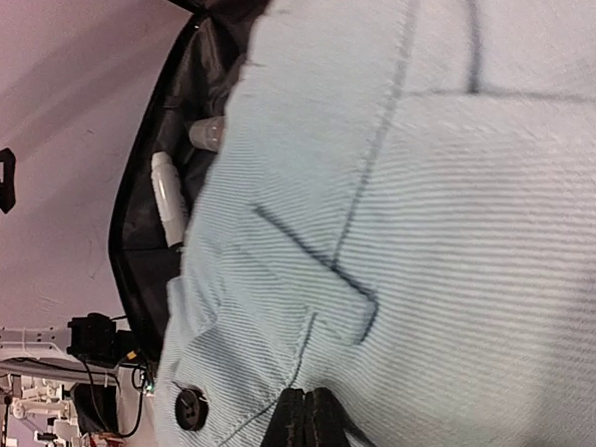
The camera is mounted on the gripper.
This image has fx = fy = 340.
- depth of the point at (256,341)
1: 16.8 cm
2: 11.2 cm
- 2
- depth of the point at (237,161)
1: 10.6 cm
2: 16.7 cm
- 2
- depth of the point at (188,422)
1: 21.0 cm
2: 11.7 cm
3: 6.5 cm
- 2
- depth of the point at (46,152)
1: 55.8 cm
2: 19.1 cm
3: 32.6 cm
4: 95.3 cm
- 1
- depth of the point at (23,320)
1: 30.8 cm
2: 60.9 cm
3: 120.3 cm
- 2
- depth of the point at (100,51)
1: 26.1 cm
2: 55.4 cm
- 2
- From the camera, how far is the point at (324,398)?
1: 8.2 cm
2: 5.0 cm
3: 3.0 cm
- 1
